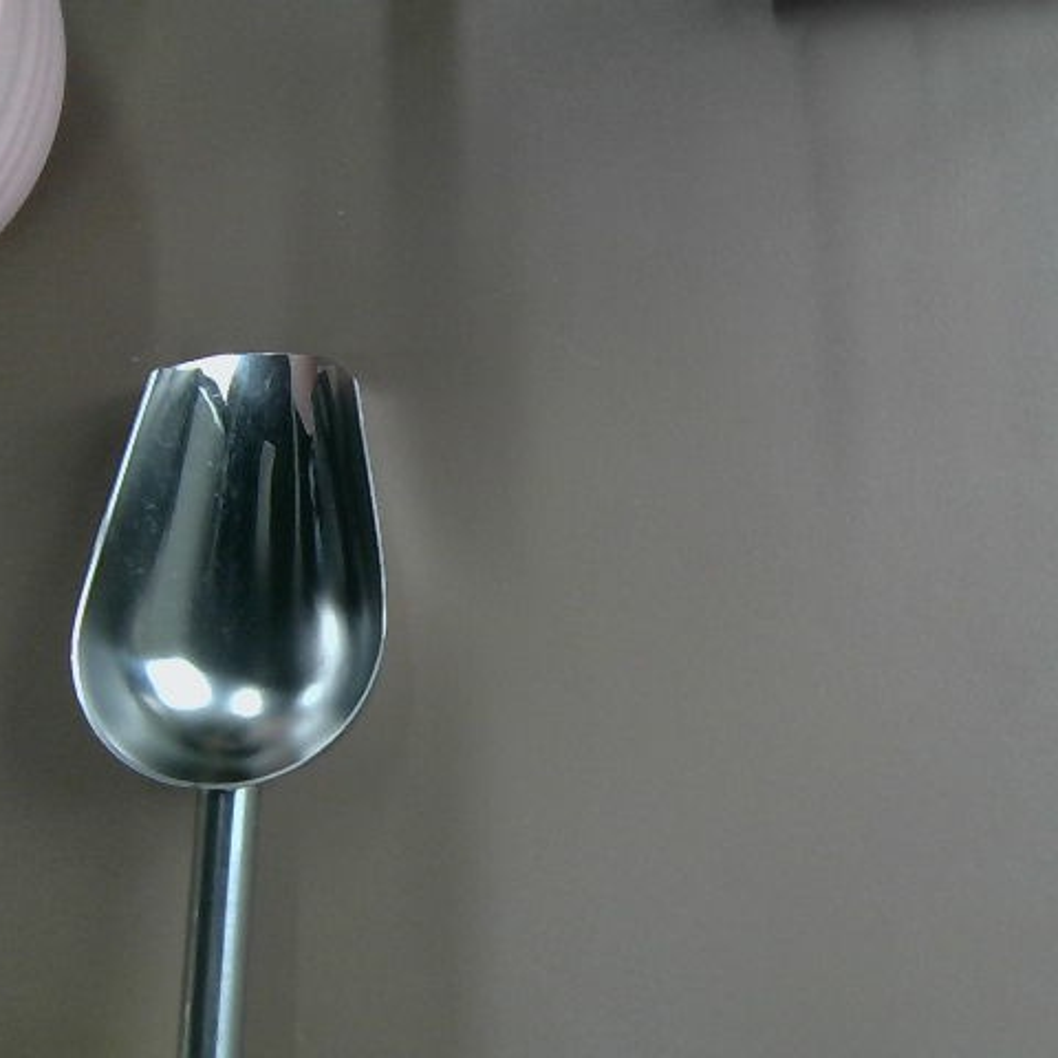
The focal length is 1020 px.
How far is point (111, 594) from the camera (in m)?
0.334
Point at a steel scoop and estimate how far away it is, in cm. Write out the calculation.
Location: (228, 587)
Endpoints: (74, 667), (343, 730)
Apparent span = √((343 − 74)² + (730 − 667)²) = 276 px
True span ≈ 8.6 cm
Distance = focal length × true span / apparent span = 1020 × 8.6 / 276 = 31.8 cm
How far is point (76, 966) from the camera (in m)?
0.359
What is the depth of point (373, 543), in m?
0.350
